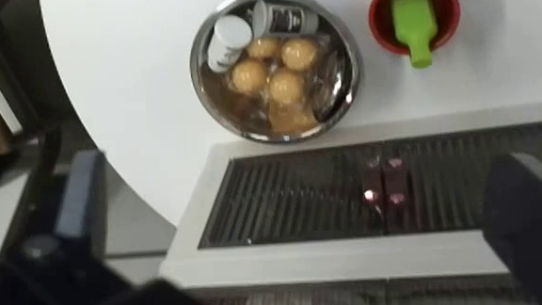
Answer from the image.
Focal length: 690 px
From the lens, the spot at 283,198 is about 82.5cm away.
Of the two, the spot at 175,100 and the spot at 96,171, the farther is the spot at 175,100.
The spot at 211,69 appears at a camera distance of 85.4cm.
